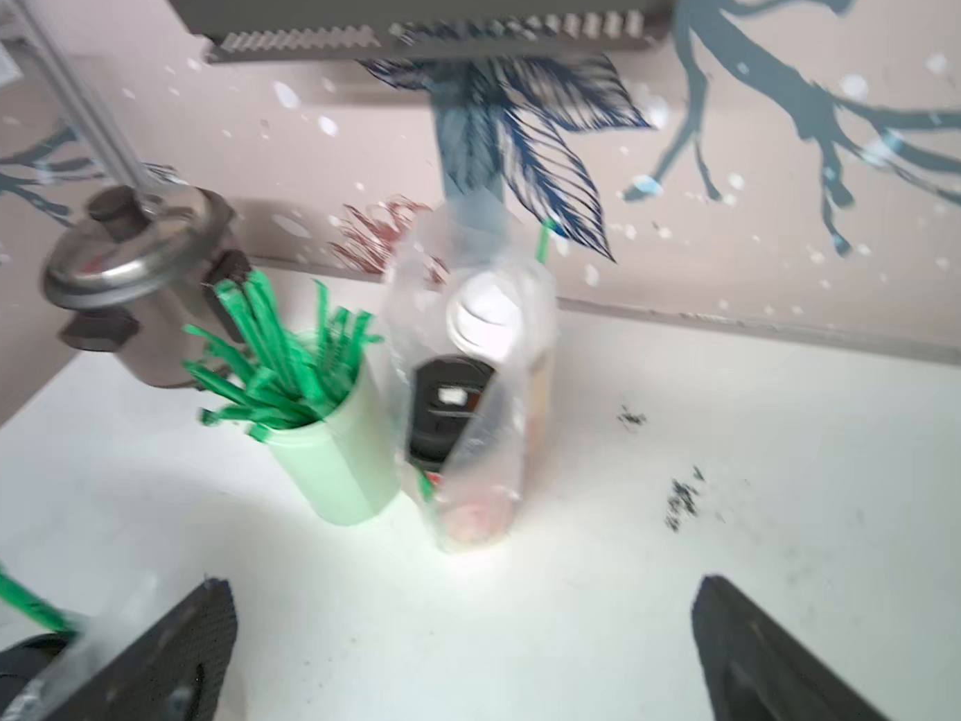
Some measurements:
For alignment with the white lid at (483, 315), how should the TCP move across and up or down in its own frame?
Right: 0.013 metres and down: 0.063 metres
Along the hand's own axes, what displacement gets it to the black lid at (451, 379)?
Left: 0.011 metres, down: 0.087 metres and forward: 0.222 metres
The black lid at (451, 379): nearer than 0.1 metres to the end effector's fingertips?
No
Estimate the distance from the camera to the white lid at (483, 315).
0.368 metres
